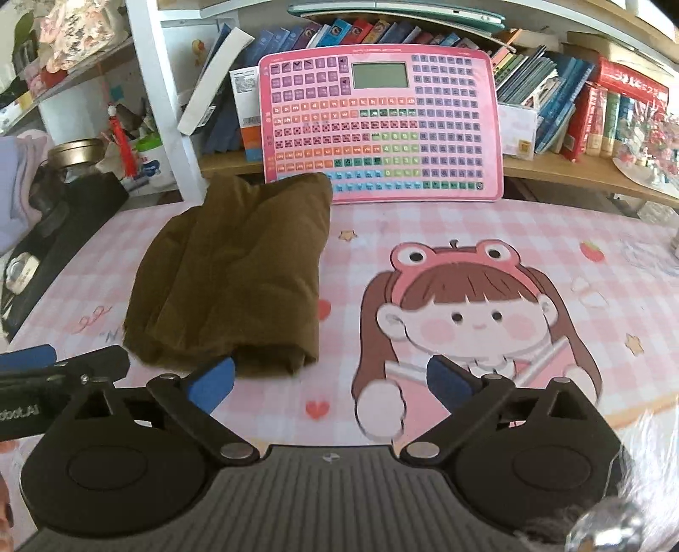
Q: Work out which of pixel (x=348, y=181) and pixel (x=376, y=339) is closer to the camera.
A: Pixel (x=376, y=339).
Q: distance from camera to pixel (x=195, y=132)? Roughly is fine.
A: Approx. 386 mm.
Q: Estimate depth: pixel (x=98, y=362). Roughly is fine.
A: Approx. 125 mm.
